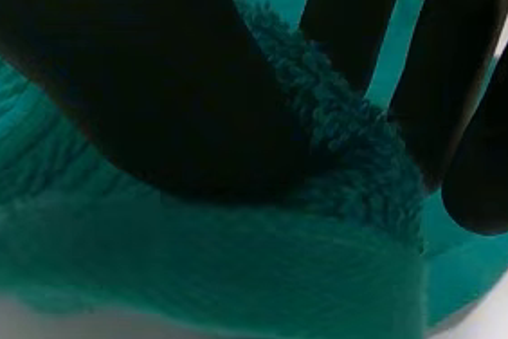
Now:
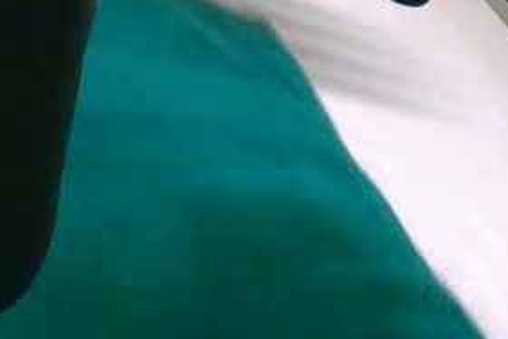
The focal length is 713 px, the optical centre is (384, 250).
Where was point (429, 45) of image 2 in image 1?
out of view
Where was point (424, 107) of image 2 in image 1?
out of view
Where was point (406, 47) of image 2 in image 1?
out of view
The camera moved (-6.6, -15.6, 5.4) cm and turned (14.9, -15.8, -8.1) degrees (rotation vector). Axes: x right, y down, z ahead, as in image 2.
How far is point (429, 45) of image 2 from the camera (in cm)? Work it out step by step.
In image 1: out of view, so can't triangulate
Depth ~ 60.4 cm
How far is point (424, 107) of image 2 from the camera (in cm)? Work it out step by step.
In image 1: out of view, so can't triangulate
Depth ~ 51.1 cm
